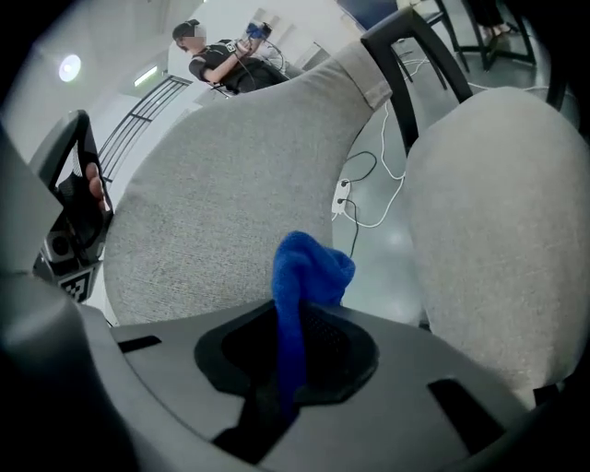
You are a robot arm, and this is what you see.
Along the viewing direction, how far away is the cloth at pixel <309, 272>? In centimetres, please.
10.6 cm
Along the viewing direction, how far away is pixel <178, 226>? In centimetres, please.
12.3 cm
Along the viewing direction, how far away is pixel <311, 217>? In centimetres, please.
18.4 cm
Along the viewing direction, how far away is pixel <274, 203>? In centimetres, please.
16.7 cm
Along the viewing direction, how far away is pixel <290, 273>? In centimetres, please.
10.0 cm
